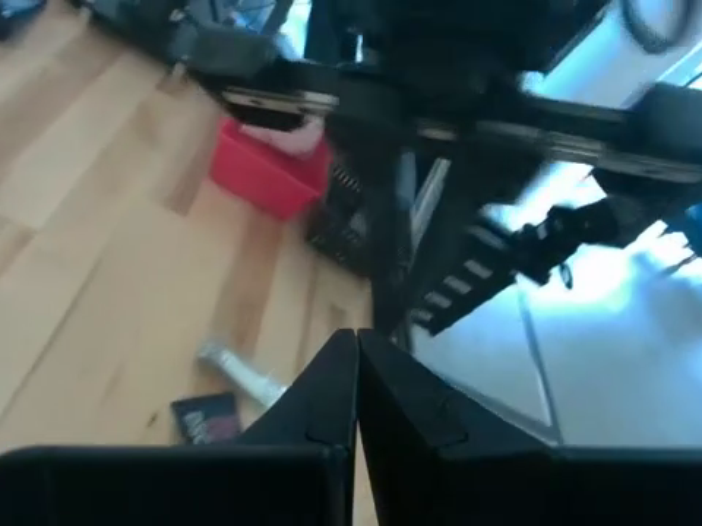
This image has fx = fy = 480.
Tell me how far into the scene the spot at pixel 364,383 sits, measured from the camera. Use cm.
Around 8.7 centimetres.
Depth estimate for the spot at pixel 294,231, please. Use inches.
18.8 inches.
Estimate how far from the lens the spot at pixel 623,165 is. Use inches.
6.2 inches from the camera.
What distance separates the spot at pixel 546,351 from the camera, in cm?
230.2 centimetres.
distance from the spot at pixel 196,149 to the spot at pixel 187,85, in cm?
roughly 10.8 centimetres
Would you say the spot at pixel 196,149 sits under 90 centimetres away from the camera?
yes
